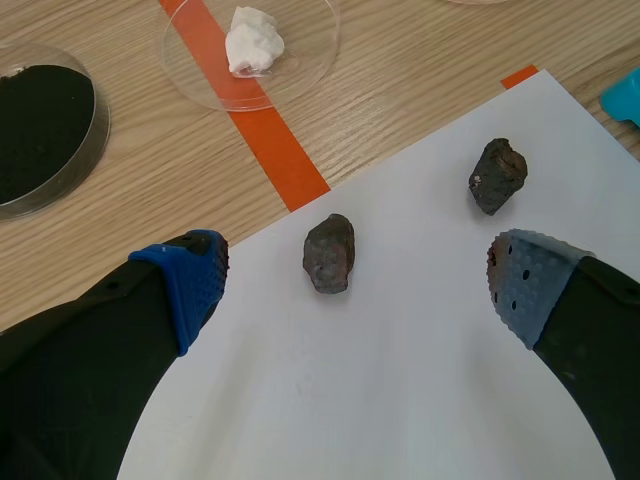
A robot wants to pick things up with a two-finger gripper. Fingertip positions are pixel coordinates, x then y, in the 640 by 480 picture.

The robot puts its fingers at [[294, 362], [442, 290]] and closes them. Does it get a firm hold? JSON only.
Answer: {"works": false, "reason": "misses"}

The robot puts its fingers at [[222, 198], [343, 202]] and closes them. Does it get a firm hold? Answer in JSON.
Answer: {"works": false, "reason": "slips"}

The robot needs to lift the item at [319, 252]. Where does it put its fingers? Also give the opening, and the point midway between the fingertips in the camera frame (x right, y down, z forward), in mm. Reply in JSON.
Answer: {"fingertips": [[275, 252], [378, 258]], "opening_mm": 40, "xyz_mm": [1, 3, 153]}

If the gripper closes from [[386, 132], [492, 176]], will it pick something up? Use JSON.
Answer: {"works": false, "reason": "finger_hits_object"}

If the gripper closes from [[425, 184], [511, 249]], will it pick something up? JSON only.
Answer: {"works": false, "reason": "slips"}

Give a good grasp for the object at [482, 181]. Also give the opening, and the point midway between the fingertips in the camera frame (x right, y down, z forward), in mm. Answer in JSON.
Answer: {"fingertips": [[445, 159], [534, 215]], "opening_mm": 42, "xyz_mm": [67, -25, 159]}

